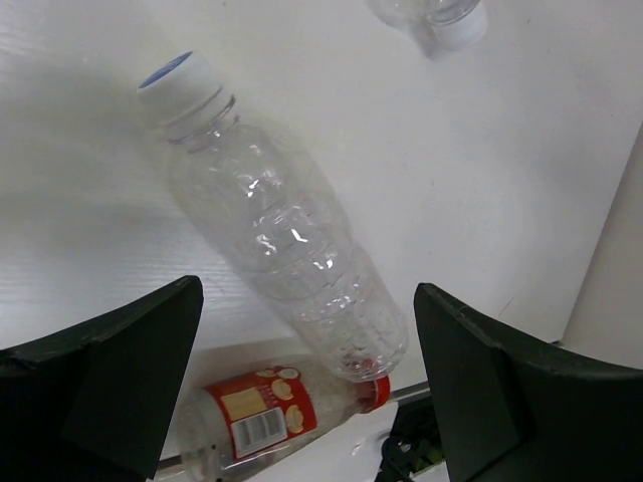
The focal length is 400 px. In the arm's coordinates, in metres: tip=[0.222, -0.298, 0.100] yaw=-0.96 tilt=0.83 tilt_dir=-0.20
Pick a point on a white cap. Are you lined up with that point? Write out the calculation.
White cap: pixel (458, 34)
Spot straight below the gripper: (212, 232)
Error right in the picture ≈ 0.146 m
Error up in the picture ≈ 0.105 m
Picture right, in the arm's axes = (cos(yaw), sin(yaw)) = (cos(-0.96), sin(-0.96)) = (0.574, -0.819)
Picture up, in the arm's axes = (-sin(yaw), cos(yaw)) = (0.819, 0.574)
Move = error right × picture right + error up × picture up = 0.146 × (0.574, -0.819) + 0.105 × (0.819, 0.574) = (0.170, -0.059) m
Target = tip + move = (0.222, -0.298) + (0.170, -0.059) = (0.392, -0.357) m
Length of the move = √(0.170² + (-0.059)²) = 0.180 m
Lined up (within 0.02 m)? 0.180 ≥ 0.02, so no
